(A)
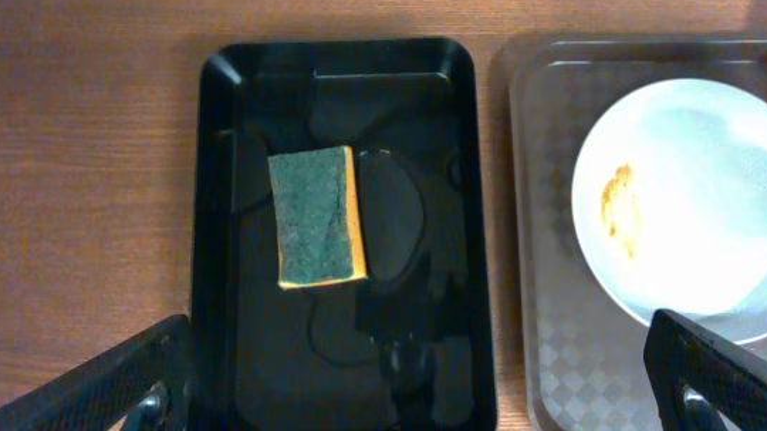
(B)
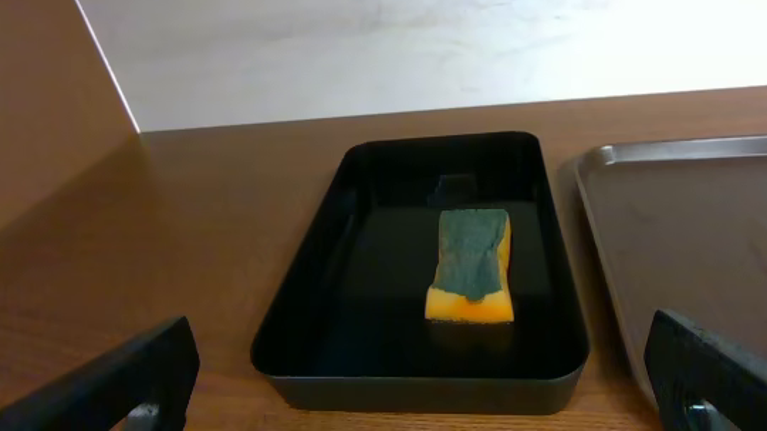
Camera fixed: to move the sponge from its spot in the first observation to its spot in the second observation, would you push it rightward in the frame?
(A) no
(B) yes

B

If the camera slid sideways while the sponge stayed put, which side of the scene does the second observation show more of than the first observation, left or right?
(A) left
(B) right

A

